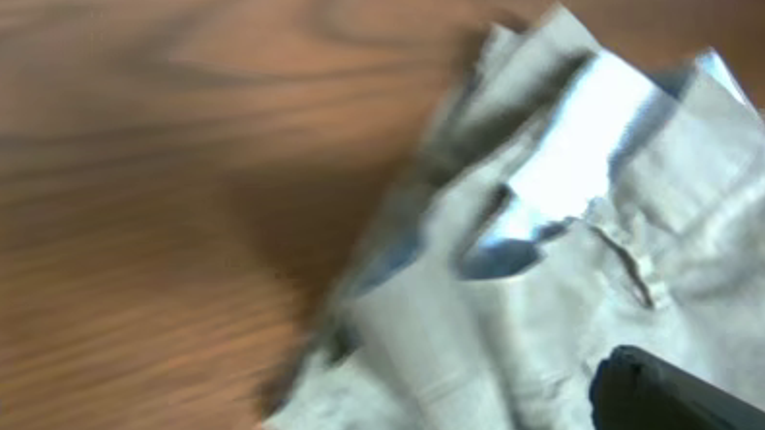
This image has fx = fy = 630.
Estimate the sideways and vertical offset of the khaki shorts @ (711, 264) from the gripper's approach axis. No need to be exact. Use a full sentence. The in-plane displacement from the gripper axis to the khaki shorts @ (711, 264) amounts to 171 millimeters to the right and 79 millimeters down.
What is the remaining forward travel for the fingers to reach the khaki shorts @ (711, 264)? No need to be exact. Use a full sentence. To be level with the khaki shorts @ (711, 264), the gripper must still advance 141 millimeters.
